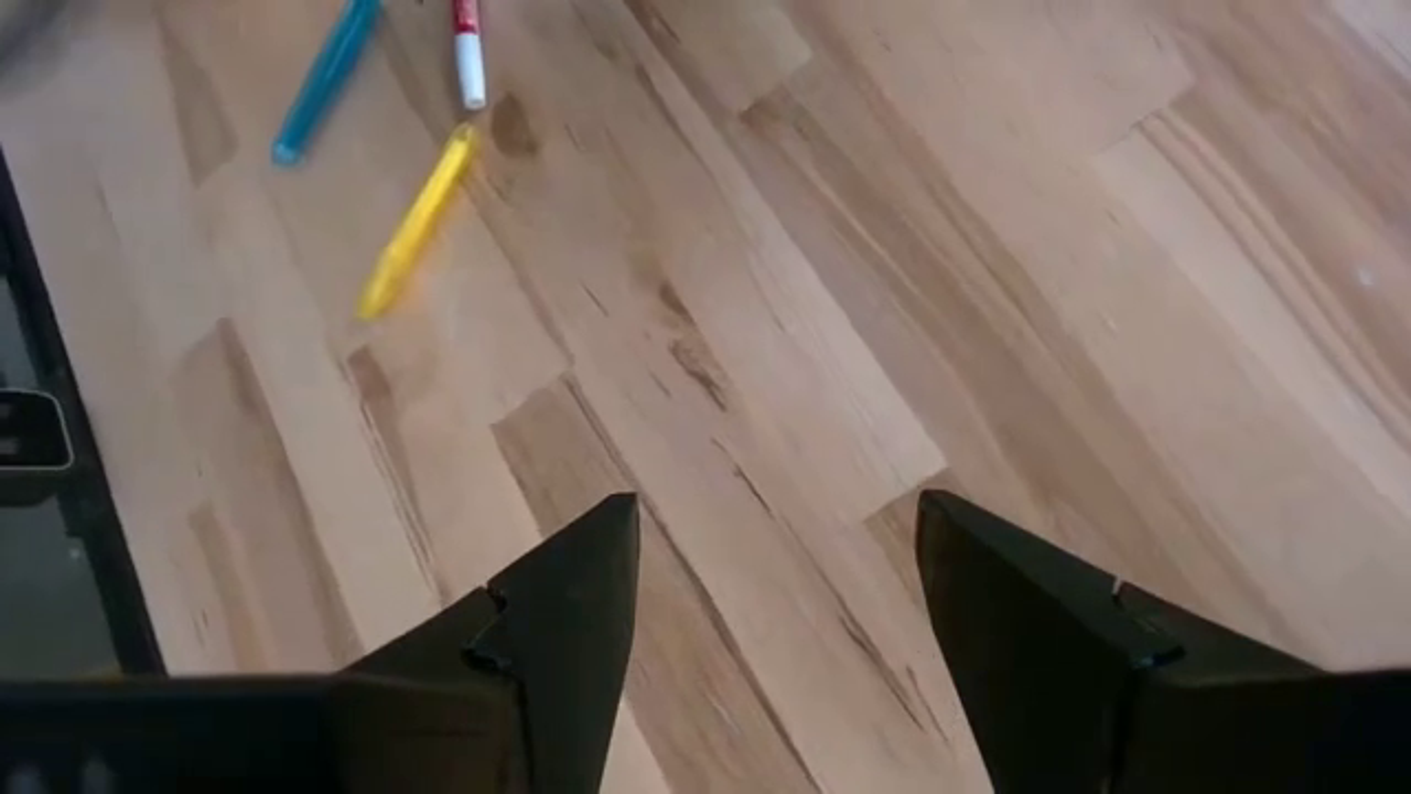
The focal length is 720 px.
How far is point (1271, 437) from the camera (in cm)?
19.7
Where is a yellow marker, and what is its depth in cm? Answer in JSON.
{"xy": [413, 232], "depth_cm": 28.6}
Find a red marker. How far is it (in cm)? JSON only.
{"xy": [468, 87], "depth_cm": 29.0}
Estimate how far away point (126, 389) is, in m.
0.332
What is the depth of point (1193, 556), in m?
0.199
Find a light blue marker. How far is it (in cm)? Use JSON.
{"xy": [349, 34], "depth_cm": 31.2}
